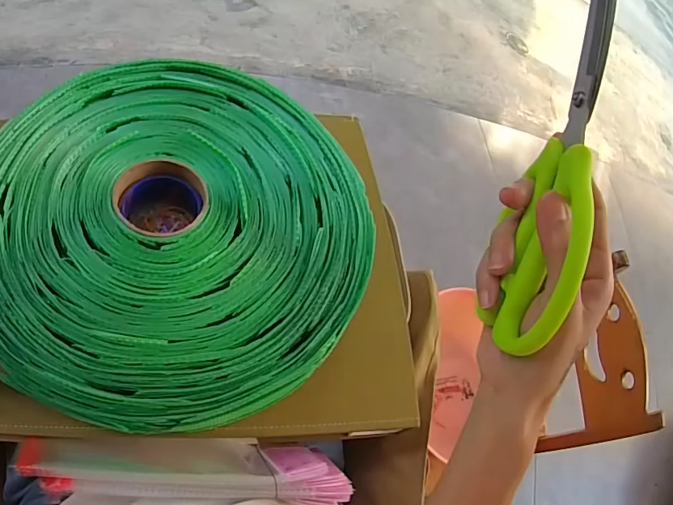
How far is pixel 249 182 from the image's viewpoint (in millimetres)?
432

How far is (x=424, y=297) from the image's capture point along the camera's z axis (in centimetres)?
51.1

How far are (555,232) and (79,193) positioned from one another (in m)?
0.35

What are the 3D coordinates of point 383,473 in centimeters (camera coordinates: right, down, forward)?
(6.0, 21.5, 47.0)

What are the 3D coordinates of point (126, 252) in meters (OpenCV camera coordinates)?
(-0.164, -0.002, 0.365)

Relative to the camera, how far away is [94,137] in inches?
16.00

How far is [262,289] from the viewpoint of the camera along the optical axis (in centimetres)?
38.7

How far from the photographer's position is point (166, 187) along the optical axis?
43.0cm

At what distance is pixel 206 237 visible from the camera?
392mm

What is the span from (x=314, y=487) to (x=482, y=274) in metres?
0.23

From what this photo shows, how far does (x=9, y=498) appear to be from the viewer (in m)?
0.34

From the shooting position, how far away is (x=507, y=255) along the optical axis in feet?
0.82

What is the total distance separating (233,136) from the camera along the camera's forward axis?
0.45 meters

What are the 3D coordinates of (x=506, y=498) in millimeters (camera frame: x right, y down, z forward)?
(121, 143, 278)
